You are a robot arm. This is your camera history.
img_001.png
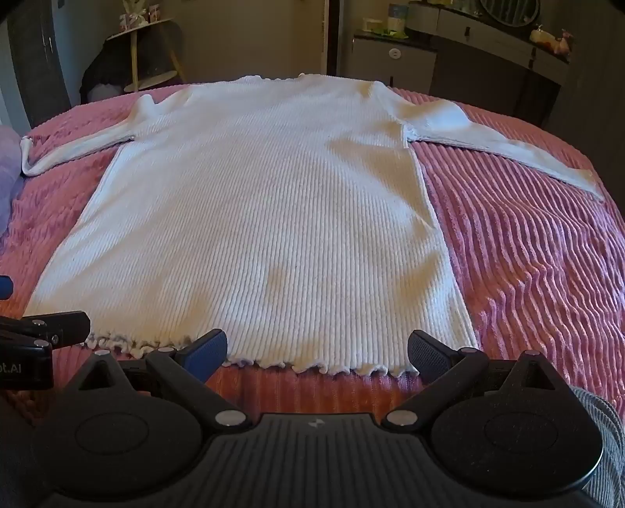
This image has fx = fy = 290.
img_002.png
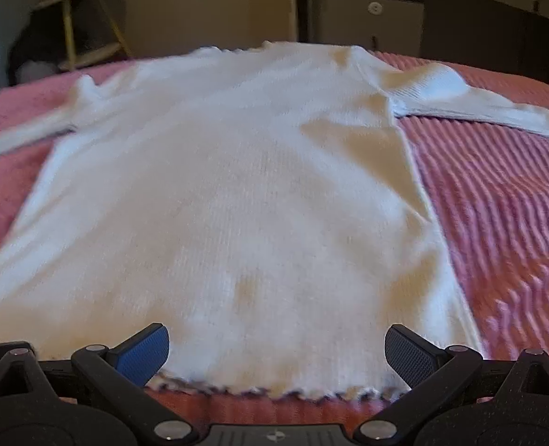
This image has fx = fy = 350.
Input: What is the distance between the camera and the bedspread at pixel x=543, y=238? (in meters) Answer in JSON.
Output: {"answer_m": 0.243}
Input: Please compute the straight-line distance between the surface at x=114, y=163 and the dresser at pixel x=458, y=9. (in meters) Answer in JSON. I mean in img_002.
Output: {"answer_m": 1.734}
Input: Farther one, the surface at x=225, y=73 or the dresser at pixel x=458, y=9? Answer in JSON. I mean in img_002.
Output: {"answer": "dresser at pixel x=458, y=9"}
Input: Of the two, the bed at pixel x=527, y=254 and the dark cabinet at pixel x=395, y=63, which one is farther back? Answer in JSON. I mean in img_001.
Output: {"answer": "dark cabinet"}
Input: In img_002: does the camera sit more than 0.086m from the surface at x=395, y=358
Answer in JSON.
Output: {"answer": true}
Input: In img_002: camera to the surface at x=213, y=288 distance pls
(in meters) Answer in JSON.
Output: {"answer_m": 0.253}
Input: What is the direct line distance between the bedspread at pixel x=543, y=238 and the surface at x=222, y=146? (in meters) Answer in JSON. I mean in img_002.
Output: {"answer_m": 0.332}
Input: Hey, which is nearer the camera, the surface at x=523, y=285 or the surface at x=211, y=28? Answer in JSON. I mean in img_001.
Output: {"answer": "surface at x=523, y=285"}
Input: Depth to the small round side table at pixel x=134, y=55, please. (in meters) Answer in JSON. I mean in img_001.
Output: {"answer_m": 1.148}
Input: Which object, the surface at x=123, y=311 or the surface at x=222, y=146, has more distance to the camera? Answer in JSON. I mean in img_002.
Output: {"answer": "surface at x=222, y=146"}
